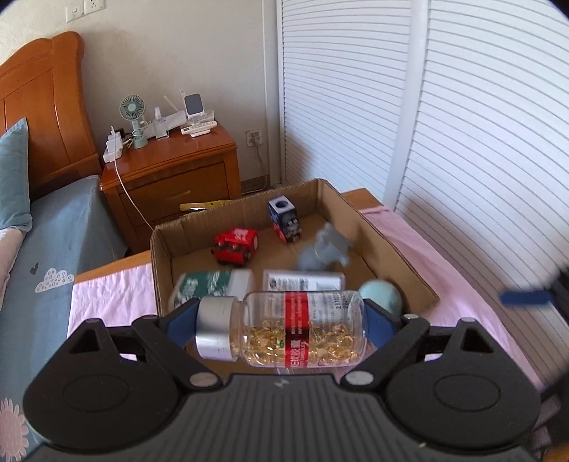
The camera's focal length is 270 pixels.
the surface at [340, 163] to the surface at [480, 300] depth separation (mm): 617
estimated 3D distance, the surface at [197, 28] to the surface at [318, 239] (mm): 1073
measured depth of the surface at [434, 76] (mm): 396
